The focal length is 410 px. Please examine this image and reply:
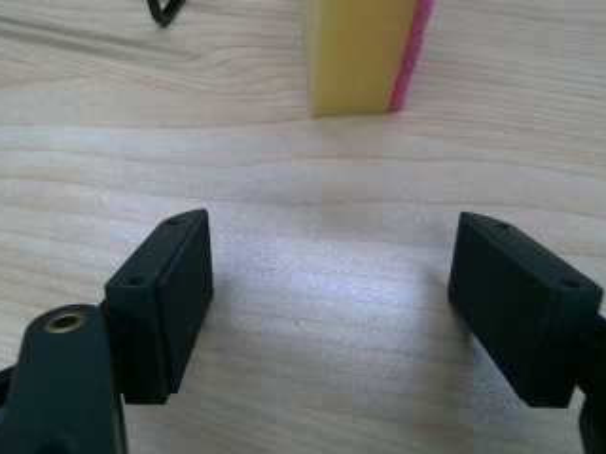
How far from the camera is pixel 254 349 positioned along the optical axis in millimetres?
100

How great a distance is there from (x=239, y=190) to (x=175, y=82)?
0.169 ft

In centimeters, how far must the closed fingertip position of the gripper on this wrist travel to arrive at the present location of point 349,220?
1.1

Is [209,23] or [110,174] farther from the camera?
[209,23]

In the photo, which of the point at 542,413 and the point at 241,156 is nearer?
the point at 542,413

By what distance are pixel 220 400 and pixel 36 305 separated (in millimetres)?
53

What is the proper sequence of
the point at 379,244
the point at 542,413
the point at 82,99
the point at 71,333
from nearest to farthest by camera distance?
the point at 71,333 < the point at 542,413 < the point at 379,244 < the point at 82,99

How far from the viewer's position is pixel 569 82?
14.7 cm

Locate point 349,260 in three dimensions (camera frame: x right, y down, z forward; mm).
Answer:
(12, 9, 111)

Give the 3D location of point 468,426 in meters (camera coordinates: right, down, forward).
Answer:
(0.037, 0.045, 0.093)

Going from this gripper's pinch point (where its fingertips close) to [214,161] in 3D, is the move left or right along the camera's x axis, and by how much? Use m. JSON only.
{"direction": "left", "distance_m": 0.035}

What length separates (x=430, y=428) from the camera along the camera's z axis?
0.302ft

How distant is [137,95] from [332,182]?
0.243 feet

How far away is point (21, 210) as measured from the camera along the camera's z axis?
11.7cm

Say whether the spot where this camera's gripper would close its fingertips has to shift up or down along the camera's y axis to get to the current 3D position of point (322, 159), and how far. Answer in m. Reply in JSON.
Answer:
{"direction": "up", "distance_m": 0.027}

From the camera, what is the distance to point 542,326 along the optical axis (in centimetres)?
6.6

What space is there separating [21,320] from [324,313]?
0.249 feet

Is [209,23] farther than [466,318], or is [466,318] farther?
[209,23]

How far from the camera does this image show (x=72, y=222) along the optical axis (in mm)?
115

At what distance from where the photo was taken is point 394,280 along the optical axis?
10.9 cm

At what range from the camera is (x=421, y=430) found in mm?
92

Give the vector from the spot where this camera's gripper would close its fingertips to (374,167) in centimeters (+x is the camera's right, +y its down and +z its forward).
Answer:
(1.4, -2.5, 1.4)

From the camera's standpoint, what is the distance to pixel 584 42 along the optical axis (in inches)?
6.19

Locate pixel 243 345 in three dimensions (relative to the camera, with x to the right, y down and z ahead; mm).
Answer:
(-15, 29, 100)

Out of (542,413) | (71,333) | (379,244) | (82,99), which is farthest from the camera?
(82,99)

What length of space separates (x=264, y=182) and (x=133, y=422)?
7.0cm

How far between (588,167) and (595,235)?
0.025m
